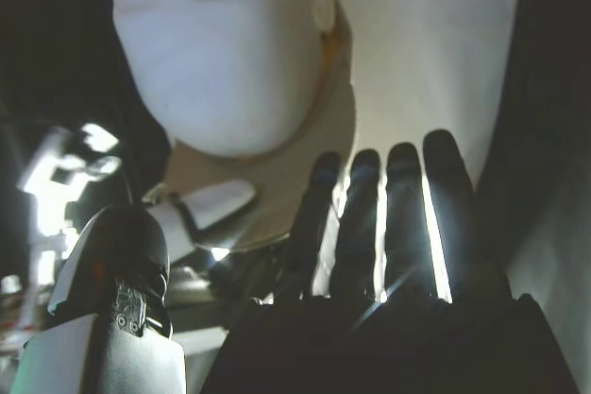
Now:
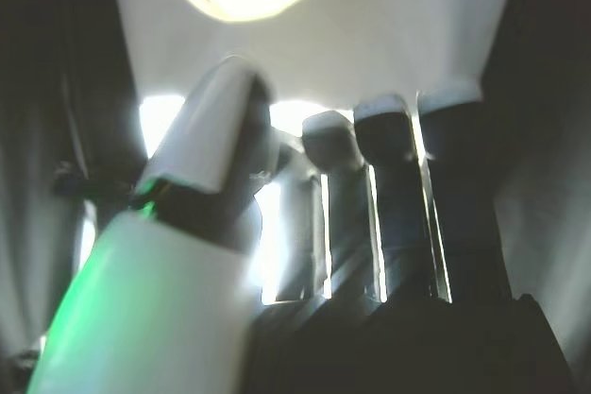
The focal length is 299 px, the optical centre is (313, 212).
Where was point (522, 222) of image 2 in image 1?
[546, 259]
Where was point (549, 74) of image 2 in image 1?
[550, 117]
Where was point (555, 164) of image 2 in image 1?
[571, 204]
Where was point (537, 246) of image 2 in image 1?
[565, 283]
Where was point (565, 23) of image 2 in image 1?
[557, 68]
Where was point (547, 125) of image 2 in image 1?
[556, 165]
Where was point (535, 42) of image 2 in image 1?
[530, 90]
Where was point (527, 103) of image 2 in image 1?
[532, 145]
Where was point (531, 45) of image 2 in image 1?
[526, 93]
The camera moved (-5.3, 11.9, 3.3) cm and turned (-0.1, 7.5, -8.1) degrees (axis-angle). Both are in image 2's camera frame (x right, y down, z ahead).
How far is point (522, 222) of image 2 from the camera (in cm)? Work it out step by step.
Same point in image 1: (546, 259)
Lens distortion: too large to triangulate
Depth by eye ≈ 53.9 cm
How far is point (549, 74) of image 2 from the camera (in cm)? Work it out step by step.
Same point in image 1: (550, 117)
Lens distortion: too large to triangulate
Depth by eye ≈ 44.2 cm
